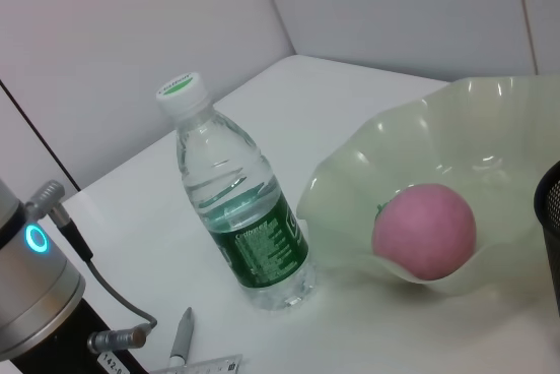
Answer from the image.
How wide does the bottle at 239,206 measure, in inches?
2.3 inches.
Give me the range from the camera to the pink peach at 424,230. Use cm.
37.9 centimeters.
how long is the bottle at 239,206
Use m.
0.179 meters.
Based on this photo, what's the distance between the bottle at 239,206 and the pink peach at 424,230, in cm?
11.8 centimeters.
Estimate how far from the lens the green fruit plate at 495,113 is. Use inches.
18.3 inches.
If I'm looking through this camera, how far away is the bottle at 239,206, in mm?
404 millimeters.
